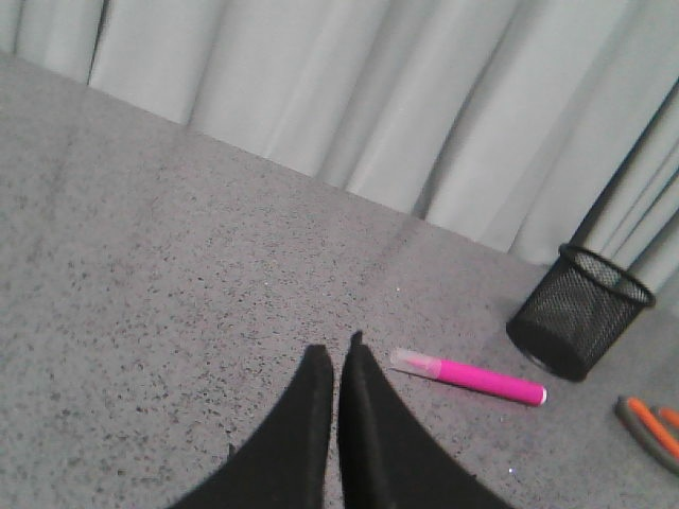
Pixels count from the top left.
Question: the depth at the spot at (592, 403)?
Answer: 44.9 cm

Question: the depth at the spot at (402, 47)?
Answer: 57.4 cm

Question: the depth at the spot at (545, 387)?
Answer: 43.7 cm

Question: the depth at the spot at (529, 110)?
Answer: 60.2 cm

